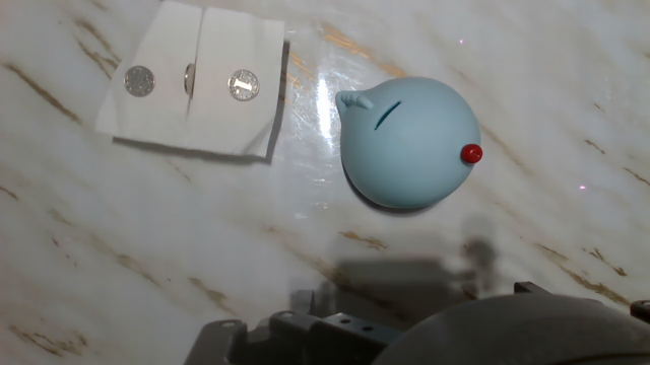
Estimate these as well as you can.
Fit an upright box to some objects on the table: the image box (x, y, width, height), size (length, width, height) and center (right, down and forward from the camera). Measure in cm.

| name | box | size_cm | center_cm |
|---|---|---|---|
| blue piggy bank | [336, 78, 146, 131] | [9.6, 9.4, 10.9] | [6.1, -3.0, 37.0] |

